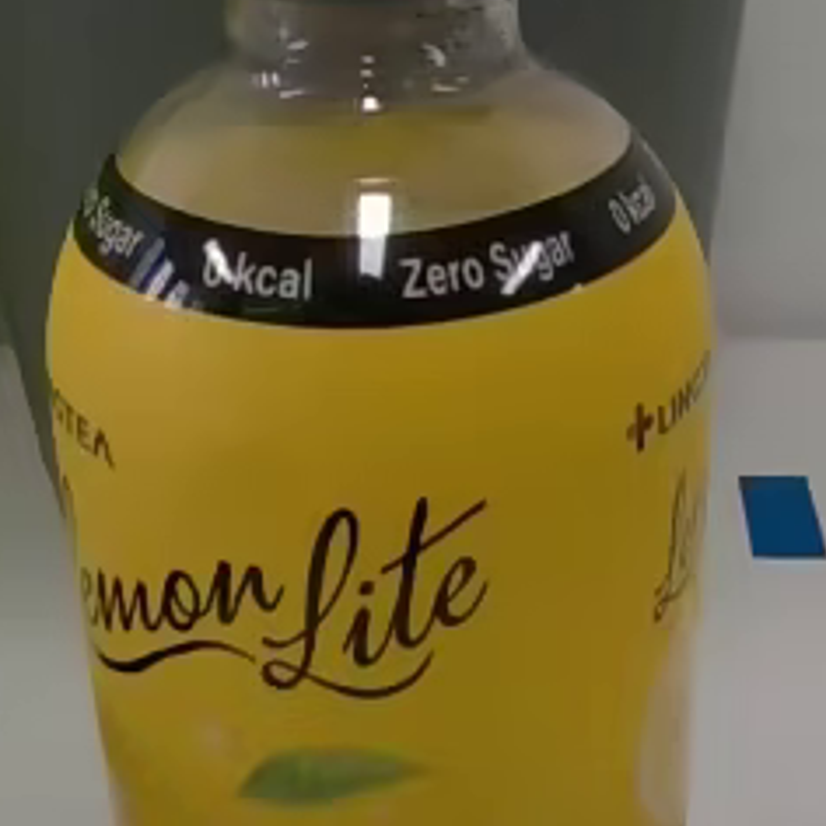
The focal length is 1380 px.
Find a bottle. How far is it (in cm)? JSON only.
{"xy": [379, 421], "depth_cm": 10.2}
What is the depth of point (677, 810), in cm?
14.1
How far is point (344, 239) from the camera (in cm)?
10.4
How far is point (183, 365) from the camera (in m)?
0.10
